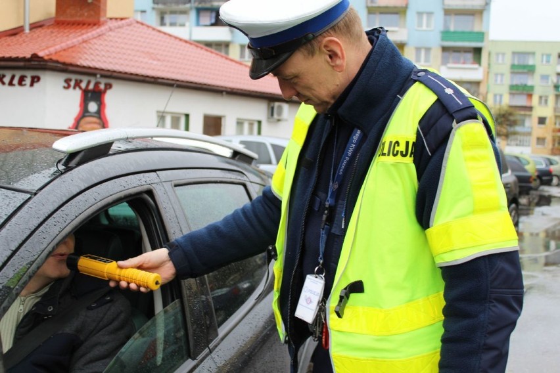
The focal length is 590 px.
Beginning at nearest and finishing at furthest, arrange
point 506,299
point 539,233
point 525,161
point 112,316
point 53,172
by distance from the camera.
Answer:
point 506,299 → point 53,172 → point 112,316 → point 539,233 → point 525,161

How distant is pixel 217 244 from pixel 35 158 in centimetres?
66

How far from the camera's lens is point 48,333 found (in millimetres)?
2059

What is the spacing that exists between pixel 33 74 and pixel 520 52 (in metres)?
68.4

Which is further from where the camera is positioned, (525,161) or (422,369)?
(525,161)

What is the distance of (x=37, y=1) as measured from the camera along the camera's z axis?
15.7 meters

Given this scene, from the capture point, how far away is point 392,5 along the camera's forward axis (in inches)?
1768

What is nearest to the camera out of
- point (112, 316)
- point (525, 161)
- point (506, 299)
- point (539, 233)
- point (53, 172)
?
point (506, 299)

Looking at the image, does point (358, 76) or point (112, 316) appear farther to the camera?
point (112, 316)

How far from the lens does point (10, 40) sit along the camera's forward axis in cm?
1379

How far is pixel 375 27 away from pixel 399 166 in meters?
0.55

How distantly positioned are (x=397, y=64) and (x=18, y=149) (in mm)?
1206

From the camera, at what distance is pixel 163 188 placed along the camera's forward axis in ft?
6.53

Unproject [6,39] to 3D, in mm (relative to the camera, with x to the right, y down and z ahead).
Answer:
(-6461, -3482, 13984)

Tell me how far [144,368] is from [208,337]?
27cm

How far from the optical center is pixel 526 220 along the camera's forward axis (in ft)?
47.2

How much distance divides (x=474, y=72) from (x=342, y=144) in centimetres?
4692

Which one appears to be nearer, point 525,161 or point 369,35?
point 369,35

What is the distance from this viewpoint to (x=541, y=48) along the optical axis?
70250mm

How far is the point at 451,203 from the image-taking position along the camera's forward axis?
140 centimetres

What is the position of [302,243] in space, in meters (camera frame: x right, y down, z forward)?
(0.06, 0.17, 1.74)

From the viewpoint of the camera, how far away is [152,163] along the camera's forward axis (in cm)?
199

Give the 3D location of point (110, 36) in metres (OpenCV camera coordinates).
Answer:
(-4.27, -3.79, 14.94)
